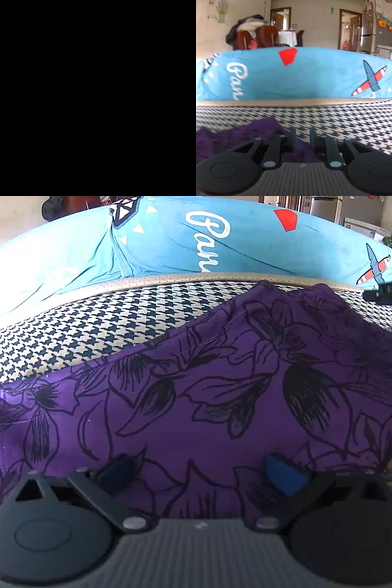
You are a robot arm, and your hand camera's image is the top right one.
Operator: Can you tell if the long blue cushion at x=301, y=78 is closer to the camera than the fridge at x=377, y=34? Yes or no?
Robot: Yes.
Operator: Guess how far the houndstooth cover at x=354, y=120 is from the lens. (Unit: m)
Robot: Somewhere near 0.261m.
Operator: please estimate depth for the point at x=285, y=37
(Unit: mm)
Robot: Around 1725mm.
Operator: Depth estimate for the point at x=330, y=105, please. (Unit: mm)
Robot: It's 333mm away.
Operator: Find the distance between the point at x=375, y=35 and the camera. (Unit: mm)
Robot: Estimated at 1420mm.
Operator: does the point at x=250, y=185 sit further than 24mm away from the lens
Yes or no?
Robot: Yes.
